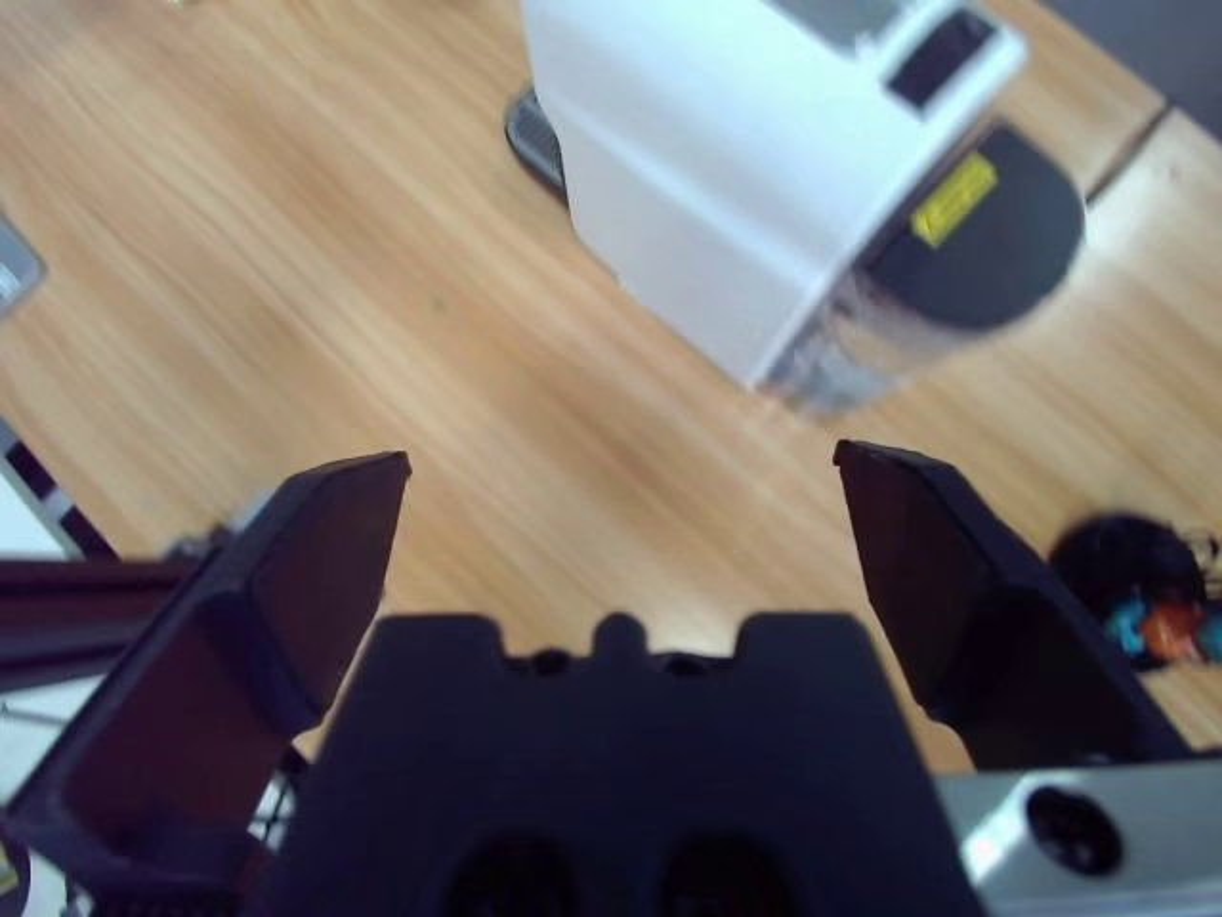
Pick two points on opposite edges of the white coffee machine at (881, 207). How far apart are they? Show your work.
Real size: about 27.4 cm
Edges: (569, 207), (1081, 207)
Apparent size = 1081 - 569 = 512 px
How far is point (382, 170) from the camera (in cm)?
42.4
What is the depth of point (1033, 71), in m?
0.437
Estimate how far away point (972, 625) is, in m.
0.077
